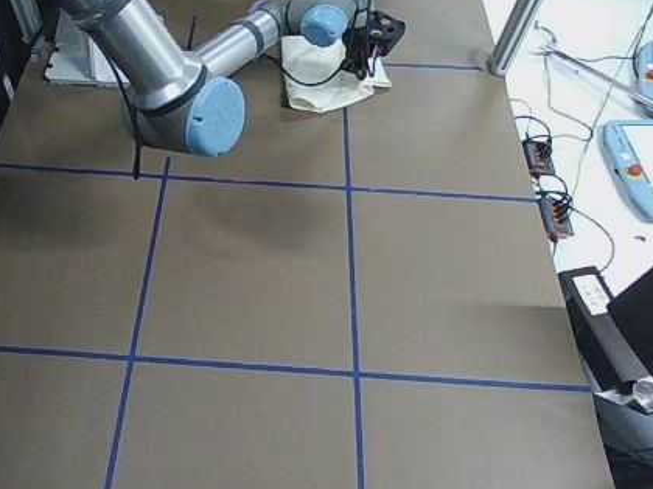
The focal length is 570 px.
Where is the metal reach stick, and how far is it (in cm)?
(628, 87), 153.0 cm
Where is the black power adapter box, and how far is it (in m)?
(610, 359), 1.067 m
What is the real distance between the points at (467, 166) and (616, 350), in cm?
45.1
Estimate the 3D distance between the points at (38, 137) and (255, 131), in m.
0.50
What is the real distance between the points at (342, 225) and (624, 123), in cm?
83.5
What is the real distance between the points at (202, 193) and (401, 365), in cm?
52.1
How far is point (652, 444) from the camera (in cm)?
98.9
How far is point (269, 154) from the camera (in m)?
1.29
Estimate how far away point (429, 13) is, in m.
1.57
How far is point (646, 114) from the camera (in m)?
1.48
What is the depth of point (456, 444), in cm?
93.6
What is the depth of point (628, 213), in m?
1.32
